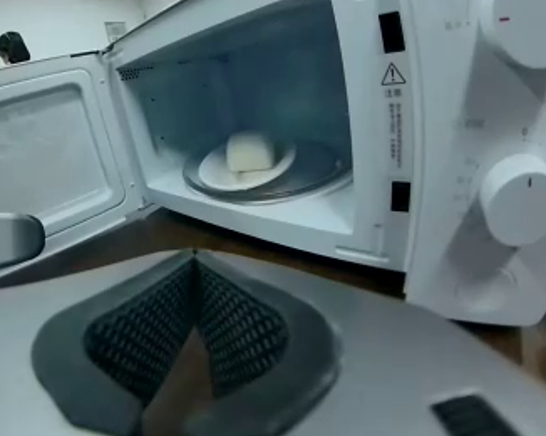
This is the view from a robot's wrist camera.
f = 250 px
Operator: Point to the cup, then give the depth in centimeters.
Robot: I don't see any cup in this image.
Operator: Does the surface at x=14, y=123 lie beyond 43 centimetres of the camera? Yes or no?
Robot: no
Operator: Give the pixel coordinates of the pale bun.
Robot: x=248, y=155
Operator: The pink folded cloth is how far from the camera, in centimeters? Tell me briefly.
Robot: I can't spot any pink folded cloth.
